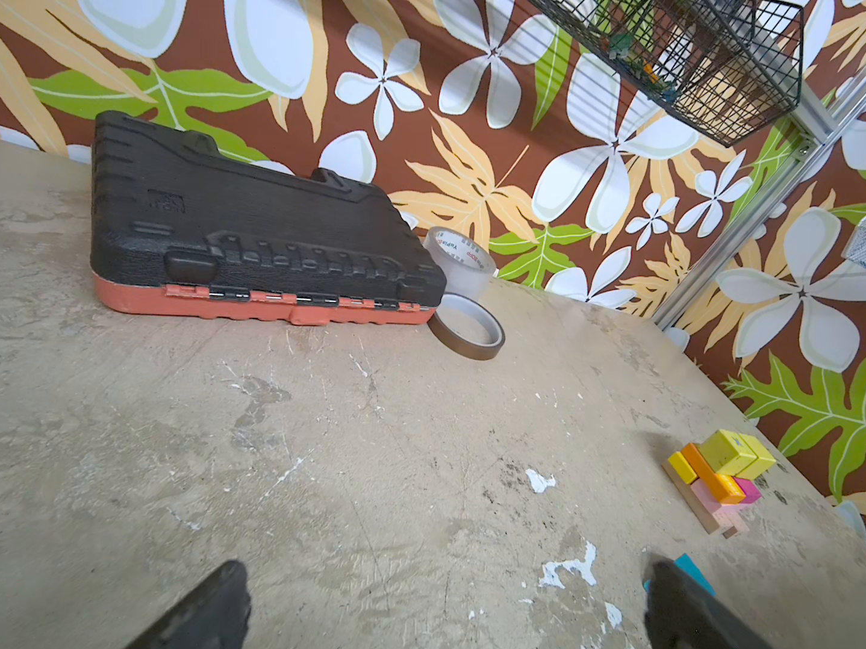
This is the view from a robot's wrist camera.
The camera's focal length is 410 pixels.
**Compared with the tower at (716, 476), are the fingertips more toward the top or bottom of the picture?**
bottom

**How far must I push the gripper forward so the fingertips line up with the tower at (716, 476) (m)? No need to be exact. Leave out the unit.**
0.23

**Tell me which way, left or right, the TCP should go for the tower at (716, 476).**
right

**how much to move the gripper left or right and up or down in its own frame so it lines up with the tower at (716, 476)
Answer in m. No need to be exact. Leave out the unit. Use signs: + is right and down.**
[0.26, 0.18]

